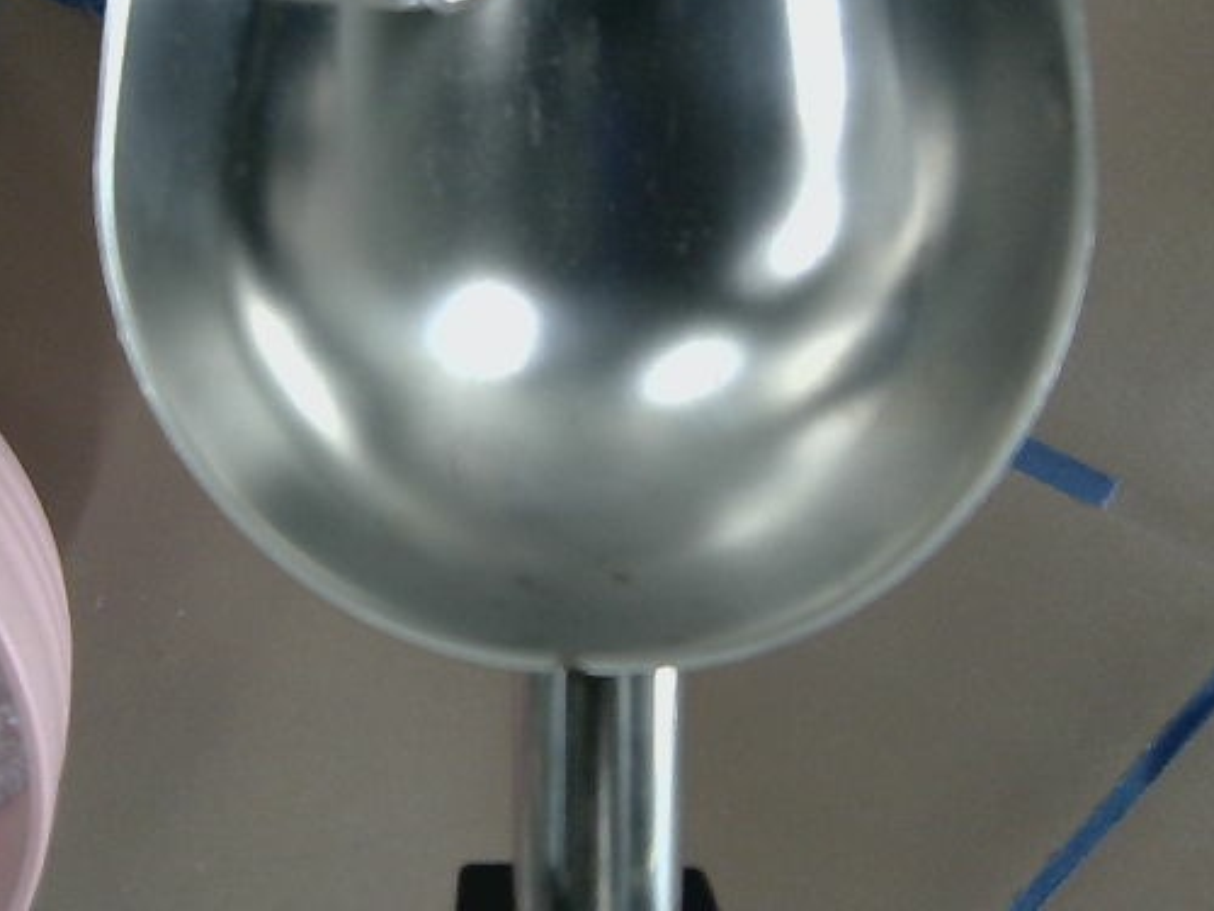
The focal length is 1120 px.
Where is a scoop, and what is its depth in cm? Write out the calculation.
Location: (596, 317)
Edges: (120, 327), (1071, 327)
Apparent size = 1071 - 120 = 951 px
True size ≈ 11.2 cm
Depth = focal length · true size / apparent size = 1120 · 11.2 / 951 = 13.2 cm
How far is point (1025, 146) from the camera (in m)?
0.146
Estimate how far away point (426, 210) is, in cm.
14.2
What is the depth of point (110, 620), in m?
0.323
